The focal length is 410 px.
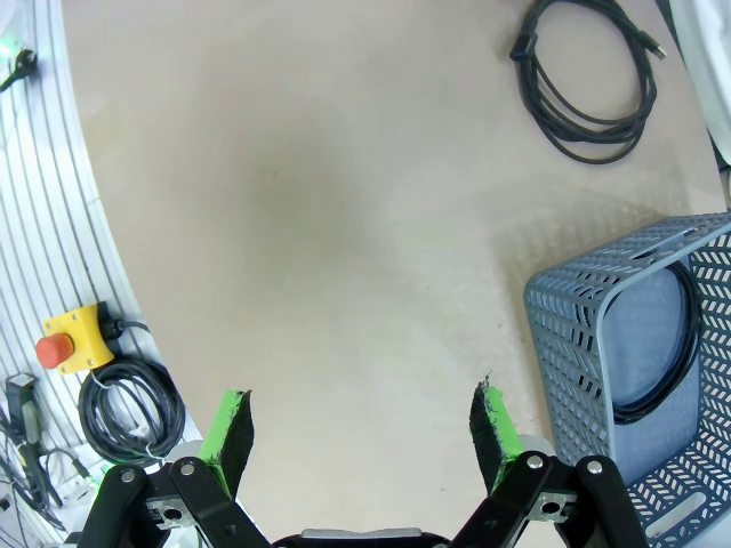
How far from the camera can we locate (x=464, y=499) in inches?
13.92

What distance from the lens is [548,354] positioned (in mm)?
305

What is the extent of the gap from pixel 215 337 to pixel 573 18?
1.428 feet

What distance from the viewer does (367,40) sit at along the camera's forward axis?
0.293m

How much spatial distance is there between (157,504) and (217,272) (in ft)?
0.811

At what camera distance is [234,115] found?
0.296 meters

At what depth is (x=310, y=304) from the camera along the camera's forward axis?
12.58 inches

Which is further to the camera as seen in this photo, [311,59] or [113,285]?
[113,285]

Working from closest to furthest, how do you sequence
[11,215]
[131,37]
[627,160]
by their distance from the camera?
[131,37], [627,160], [11,215]

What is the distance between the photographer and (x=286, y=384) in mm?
327

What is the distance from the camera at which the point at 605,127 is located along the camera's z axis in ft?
1.026

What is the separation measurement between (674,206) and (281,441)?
0.440 meters

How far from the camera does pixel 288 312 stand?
1.048 feet

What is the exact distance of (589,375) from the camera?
227mm

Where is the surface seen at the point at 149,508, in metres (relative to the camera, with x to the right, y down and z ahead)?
(-0.054, 0.057, 0.082)

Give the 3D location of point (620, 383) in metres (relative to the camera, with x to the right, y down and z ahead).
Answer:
(0.252, 0.099, 0.343)

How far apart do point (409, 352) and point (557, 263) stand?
148 mm

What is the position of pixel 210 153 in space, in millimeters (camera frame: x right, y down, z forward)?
(-121, -102, 299)

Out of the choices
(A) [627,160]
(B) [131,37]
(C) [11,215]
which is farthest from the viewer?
(C) [11,215]

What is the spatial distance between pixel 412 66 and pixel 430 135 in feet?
0.195

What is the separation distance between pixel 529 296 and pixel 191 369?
0.941ft

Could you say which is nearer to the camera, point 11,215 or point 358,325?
point 358,325

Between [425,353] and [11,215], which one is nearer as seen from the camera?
[425,353]
